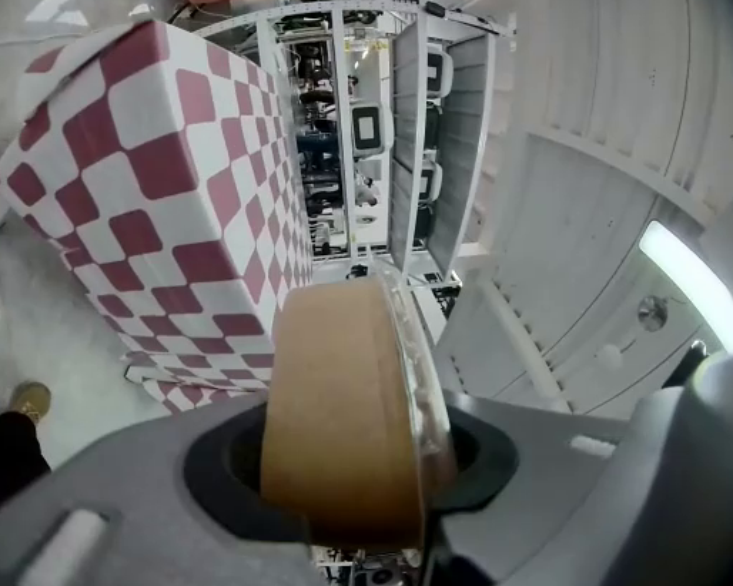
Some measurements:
Query: Estimate depth: the spot at (200,324). No need to be exact. Tell me briefly.
Result: I'd say 36 cm.
Query: What's the depth of the spot at (425,273) in this frame? No need to be exact. Tell me briefly.
Result: Maybe 257 cm.
Query: Camera distance of the spot at (531,331)? No need to be exact. Tell me briefly.
Result: Roughly 227 cm.
Query: Of the two, the spot at (522,191) and the spot at (481,134), which one is farther back? Tell me briefly.
Result: The spot at (522,191), it's more distant.
